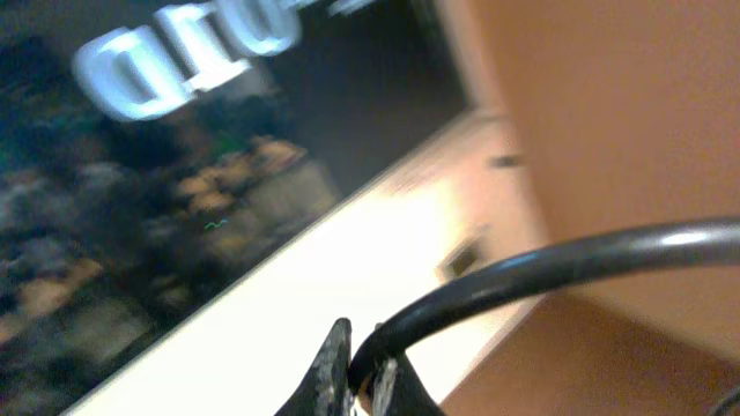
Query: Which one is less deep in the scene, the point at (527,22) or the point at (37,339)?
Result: point at (37,339)
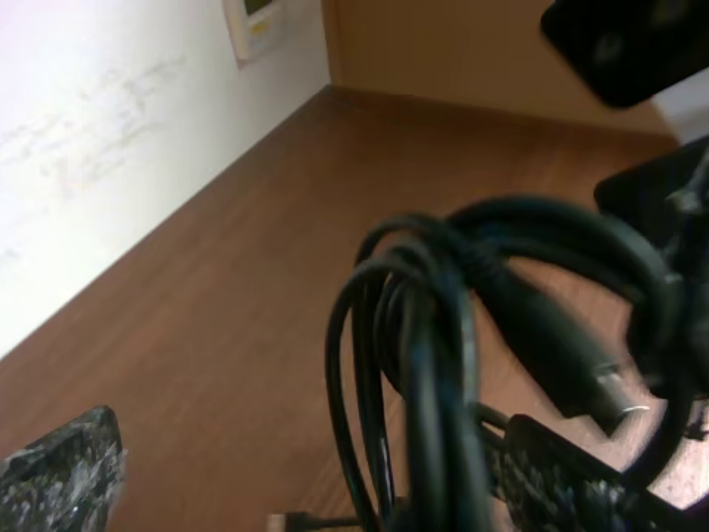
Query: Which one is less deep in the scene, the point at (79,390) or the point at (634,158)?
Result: point at (79,390)
